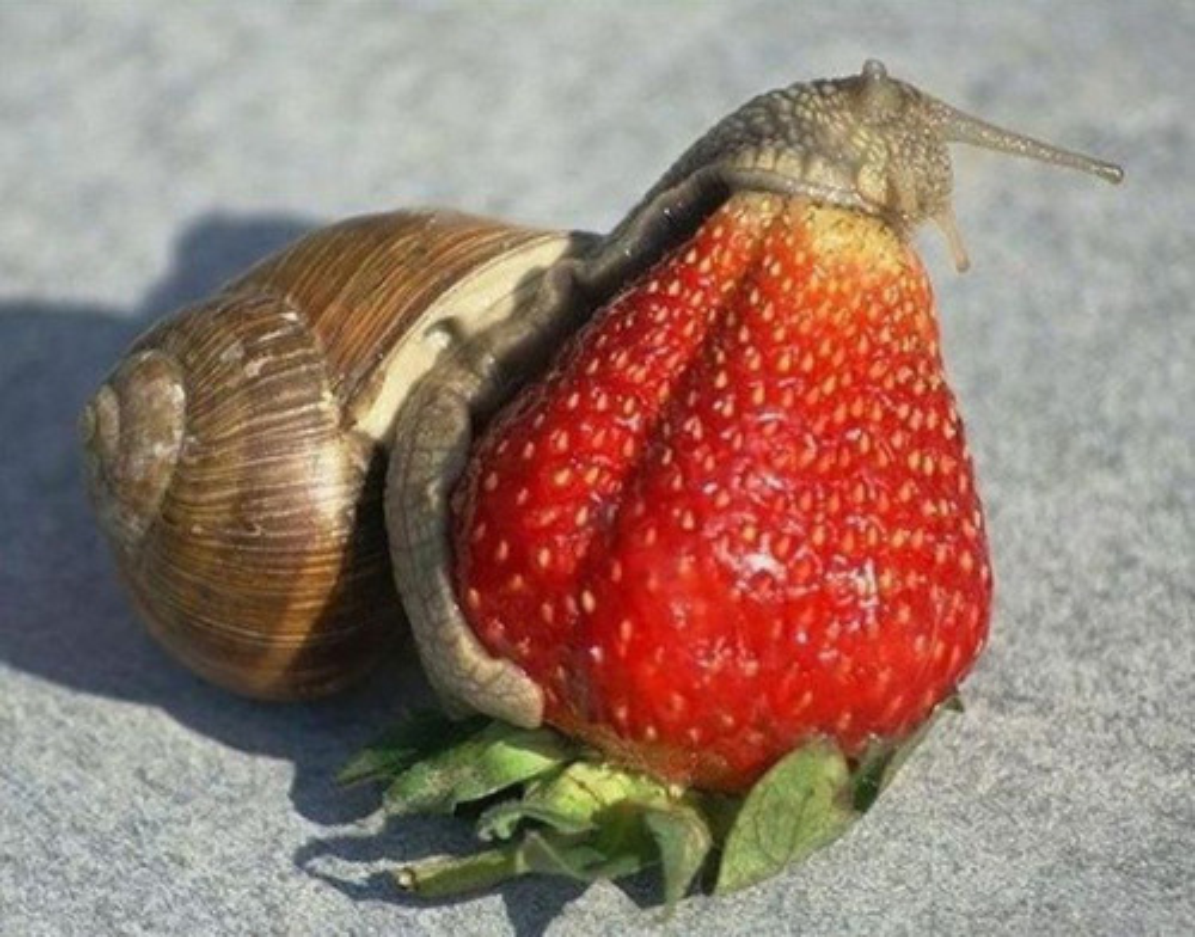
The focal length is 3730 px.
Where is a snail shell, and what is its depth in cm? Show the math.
Position in the image: (290, 443)
Opposite edges: (170, 648), (424, 213)
Size in the image = sqrt((424 - 170)^2 + (648 - 213)^2) = 504 px
Real size ≈ 3.9 cm
Depth = focal length * real size / size in the image = 3730 * 3.9 / 504 = 28.9 cm
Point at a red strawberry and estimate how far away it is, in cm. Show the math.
Position in the image: (734, 505)
Opposite edges: (624, 758), (863, 218)
Size in the image = sqrt((863 - 624)^2 + (758 - 218)^2) = 591 px
Real size ≈ 4.2 cm
Depth = focal length * real size / size in the image = 3730 * 4.2 / 591 = 26.5 cm
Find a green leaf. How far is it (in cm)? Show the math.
Position in the image: (476, 768)
Opposite edges: (385, 799), (565, 739)
Size in the image = sqrt((565 - 385)^2 + (799 - 739)^2) = 190 px
Real size ≈ 1.4 cm
Depth = focal length * real size / size in the image = 3730 * 1.4 / 190 = 27.5 cm
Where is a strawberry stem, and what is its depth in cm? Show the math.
Position in the image: (615, 806)
Opposite edges: (347, 778), (863, 811)
Size in the image = sqrt((863 - 347)^2 + (811 - 778)^2) = 517 px
Real size ≈ 3.7 cm
Depth = focal length * real size / size in the image = 3730 * 3.7 / 517 = 26.7 cm
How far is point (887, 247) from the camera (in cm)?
27.2
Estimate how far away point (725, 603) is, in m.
0.262
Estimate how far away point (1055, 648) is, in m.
0.308
